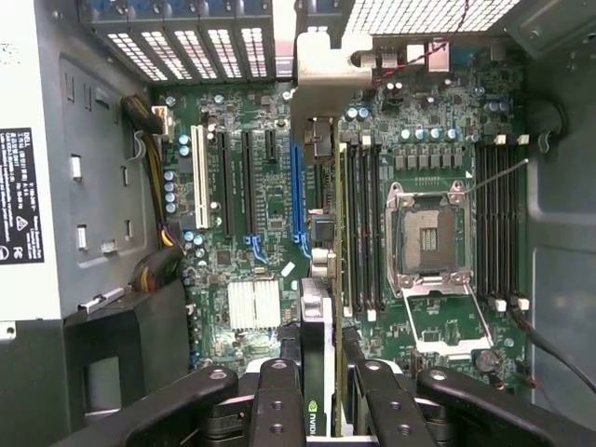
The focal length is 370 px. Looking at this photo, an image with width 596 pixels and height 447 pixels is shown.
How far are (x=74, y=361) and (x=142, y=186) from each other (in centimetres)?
14.7

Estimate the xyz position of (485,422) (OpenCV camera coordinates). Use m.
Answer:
(0.045, 0.046, 0.086)

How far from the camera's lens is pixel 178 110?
1.028 ft

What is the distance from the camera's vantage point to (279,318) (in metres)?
0.323

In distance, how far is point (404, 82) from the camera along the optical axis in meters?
0.318

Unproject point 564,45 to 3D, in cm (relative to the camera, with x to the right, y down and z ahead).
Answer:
(18.3, -12.5, 24.8)

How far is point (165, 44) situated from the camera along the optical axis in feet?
0.767

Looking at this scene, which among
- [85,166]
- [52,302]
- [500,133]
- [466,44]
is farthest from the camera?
[500,133]

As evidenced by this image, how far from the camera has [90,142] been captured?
0.706 ft

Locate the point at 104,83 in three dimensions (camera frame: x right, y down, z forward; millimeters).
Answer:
(-123, -93, 233)

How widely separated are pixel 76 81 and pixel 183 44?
0.072 metres

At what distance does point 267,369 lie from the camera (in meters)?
0.106

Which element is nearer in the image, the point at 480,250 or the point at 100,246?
the point at 100,246

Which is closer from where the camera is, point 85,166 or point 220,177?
point 85,166

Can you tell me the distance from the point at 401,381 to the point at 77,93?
217 millimetres

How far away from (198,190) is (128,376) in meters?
0.153

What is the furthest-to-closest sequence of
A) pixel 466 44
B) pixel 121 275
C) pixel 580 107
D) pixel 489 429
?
pixel 466 44 > pixel 580 107 > pixel 121 275 > pixel 489 429

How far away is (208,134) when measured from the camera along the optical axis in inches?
12.05

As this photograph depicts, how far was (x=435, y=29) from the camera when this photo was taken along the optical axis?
10.84 inches

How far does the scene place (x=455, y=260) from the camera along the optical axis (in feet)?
1.073

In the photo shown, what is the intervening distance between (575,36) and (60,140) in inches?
12.48

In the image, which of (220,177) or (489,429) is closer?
(489,429)

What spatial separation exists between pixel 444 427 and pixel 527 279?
29.0 cm
